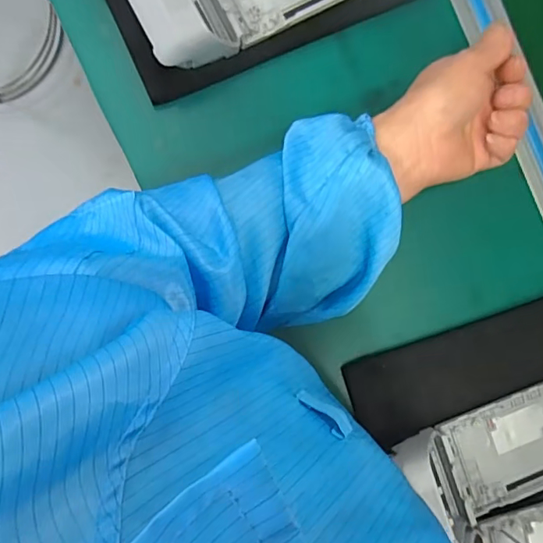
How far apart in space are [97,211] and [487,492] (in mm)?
372

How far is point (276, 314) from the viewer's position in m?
0.358

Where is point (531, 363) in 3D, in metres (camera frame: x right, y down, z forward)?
(0.223, 0.081, 0.426)

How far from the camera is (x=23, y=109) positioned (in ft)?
3.544

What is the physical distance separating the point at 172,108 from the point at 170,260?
0.171 m

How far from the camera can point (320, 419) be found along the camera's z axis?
274 mm

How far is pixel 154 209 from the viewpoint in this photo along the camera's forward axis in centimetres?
31.3

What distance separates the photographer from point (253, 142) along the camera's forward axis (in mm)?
428

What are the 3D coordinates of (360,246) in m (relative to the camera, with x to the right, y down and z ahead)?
(0.063, -0.017, 0.357)

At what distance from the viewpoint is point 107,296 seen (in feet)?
0.747

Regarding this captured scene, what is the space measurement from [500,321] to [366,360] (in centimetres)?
12.8

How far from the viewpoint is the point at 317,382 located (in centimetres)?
31.7

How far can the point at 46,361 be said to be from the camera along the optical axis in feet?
0.624

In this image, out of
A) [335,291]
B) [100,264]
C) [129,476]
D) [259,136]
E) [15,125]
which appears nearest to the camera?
[129,476]

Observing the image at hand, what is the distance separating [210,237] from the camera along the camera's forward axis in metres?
0.323

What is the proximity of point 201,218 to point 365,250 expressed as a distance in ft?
0.387

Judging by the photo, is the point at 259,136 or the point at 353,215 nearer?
the point at 353,215

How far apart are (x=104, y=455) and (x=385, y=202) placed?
0.238 meters

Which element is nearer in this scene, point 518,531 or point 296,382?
point 296,382

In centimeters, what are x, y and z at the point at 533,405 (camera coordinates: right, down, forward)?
(21.8, 11.3, 41.2)

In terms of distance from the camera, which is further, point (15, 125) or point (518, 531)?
point (15, 125)

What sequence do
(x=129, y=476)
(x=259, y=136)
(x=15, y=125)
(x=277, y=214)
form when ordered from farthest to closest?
1. (x=15, y=125)
2. (x=259, y=136)
3. (x=277, y=214)
4. (x=129, y=476)

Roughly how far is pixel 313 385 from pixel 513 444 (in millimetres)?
216
